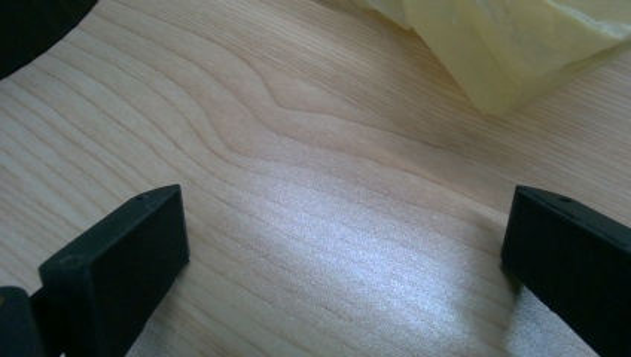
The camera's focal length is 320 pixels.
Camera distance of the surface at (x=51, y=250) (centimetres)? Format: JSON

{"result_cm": 9.9}

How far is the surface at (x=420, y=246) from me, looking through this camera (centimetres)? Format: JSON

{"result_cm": 10.0}

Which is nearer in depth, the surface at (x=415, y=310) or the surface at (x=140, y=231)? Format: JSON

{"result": "surface at (x=140, y=231)"}

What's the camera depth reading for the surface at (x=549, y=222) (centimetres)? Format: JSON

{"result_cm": 7.2}

